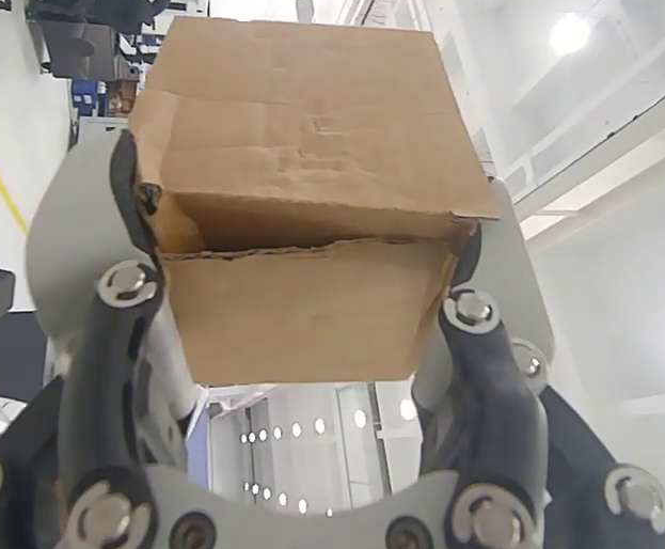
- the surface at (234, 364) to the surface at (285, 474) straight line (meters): 9.9
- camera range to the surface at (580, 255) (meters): 6.9
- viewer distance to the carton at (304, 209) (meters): 0.1
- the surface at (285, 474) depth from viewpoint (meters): 9.4
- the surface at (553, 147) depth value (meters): 6.8
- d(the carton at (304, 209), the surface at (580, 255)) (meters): 7.6
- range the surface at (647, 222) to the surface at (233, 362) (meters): 7.1
